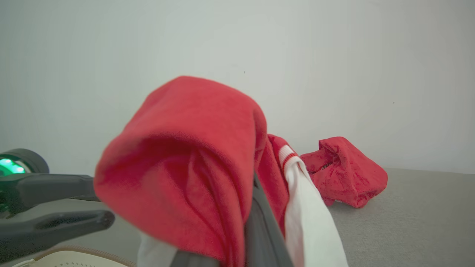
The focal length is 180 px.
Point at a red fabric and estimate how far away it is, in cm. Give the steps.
Location: (351, 180)
Edges: (319, 142), (367, 202)
Apparent size = √((367 - 319)² + (202 - 142)²) = 77 px
Actual size ≈ 14.7 cm
Depth = focal length · actual size / apparent size = 180 · 14.7 / 77 = 34.4 cm
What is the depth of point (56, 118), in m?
0.68
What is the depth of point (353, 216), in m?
0.33
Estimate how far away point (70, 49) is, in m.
0.59
